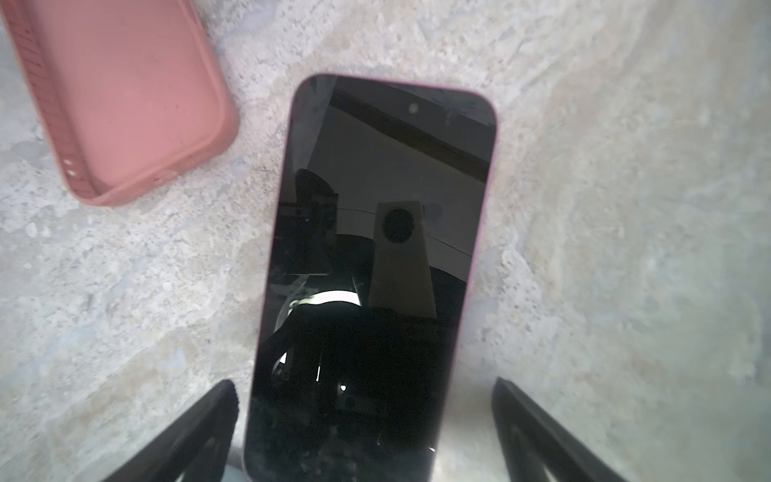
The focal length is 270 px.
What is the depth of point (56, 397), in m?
0.122
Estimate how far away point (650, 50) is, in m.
0.091
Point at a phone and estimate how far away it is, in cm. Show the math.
Position in the image: (389, 156)
Edges: (268, 272), (463, 300)
Apparent span = √((463 − 268)² + (300 − 272)²) = 197 px
Real span ≈ 7.3 cm
Depth = focal length × real span / apparent span = 270 × 7.3 / 197 = 10.0 cm
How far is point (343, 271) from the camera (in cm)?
10.1
